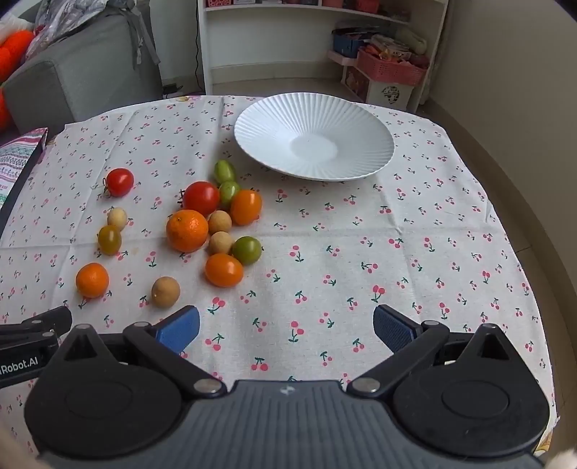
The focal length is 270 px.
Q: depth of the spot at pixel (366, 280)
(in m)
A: 0.253
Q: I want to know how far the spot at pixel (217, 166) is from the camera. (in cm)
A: 30.7
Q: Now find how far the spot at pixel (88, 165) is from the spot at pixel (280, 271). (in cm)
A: 35.9
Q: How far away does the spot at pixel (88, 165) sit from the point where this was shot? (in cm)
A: 33.5
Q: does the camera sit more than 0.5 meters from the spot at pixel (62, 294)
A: no
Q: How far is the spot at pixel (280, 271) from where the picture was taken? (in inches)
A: 10.1
